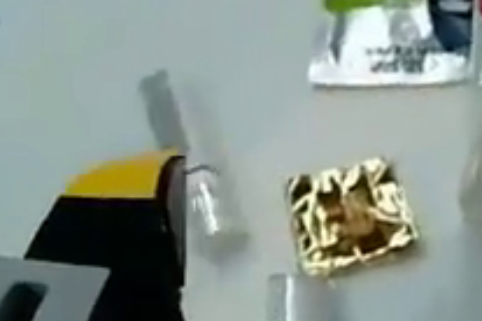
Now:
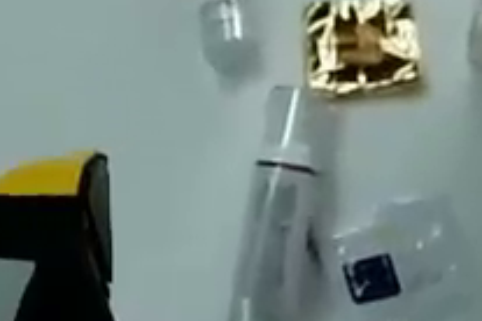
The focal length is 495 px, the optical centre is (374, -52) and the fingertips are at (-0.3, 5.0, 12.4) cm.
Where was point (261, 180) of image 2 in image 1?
out of view
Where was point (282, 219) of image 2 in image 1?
out of view
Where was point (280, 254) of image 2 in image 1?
out of view
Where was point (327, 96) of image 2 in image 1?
[323, 273]
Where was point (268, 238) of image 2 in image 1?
out of view
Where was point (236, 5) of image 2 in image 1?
[213, 195]
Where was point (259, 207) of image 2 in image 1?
out of view
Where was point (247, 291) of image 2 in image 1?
out of view
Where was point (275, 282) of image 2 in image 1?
out of view
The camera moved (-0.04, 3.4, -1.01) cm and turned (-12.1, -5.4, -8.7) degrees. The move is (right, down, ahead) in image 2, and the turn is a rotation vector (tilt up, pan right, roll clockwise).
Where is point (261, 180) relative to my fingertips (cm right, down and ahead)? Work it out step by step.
In image 1: out of view, so can't triangulate
Depth by eye: about 19.5 cm
Right of the camera: about -4.9 cm
Down from the camera: about 10.1 cm
Offset = (right, down, depth) - fingertips = (-4.9, 10.1, 19.5) - (-0.3, 5.0, 12.4) = (-4.6, 5.1, 7.1) cm
Between the fingers? no
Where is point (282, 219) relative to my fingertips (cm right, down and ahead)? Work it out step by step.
In image 1: out of view, so can't triangulate
Depth by eye: about 18.4 cm
Right of the camera: about -3.9 cm
Down from the camera: about 11.5 cm
Offset = (right, down, depth) - fingertips = (-3.9, 11.5, 18.4) - (-0.3, 5.0, 12.4) = (-3.6, 6.5, 6.0) cm
Between the fingers? no
